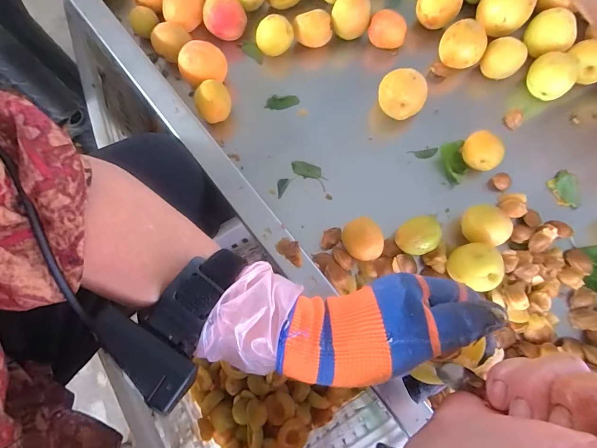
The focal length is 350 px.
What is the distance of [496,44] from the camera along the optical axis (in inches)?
14.95

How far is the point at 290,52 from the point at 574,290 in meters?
0.398

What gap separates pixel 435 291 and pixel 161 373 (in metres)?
0.172

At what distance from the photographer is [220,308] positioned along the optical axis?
0.682ft

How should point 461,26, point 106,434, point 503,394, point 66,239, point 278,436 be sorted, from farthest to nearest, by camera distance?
point 278,436 > point 461,26 > point 106,434 > point 66,239 > point 503,394

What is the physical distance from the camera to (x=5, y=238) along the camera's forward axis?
7.72 inches

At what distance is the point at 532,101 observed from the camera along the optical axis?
0.406 meters

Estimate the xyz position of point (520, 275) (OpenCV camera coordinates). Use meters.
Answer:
(0.210, 0.049, 0.333)

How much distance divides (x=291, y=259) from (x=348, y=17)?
28.0cm

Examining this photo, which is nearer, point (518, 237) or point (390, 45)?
point (518, 237)

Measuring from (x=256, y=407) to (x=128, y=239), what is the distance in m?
0.424

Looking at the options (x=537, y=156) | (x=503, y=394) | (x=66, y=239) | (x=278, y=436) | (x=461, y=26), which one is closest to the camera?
(x=503, y=394)

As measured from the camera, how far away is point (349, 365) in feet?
0.660

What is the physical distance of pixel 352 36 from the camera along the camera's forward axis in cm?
40.6

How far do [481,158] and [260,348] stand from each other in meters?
0.287

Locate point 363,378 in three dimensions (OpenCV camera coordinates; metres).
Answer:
(0.038, 0.089, 0.202)

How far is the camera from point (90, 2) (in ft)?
1.229

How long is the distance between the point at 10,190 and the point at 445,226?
35.1 centimetres

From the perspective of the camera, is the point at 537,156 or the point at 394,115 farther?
the point at 537,156

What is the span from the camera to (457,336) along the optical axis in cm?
19.7

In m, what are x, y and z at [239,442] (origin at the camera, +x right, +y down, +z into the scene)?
(-0.092, 0.340, 0.547)

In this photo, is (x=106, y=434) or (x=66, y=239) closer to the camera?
(x=66, y=239)

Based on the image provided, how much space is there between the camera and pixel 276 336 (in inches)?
8.10
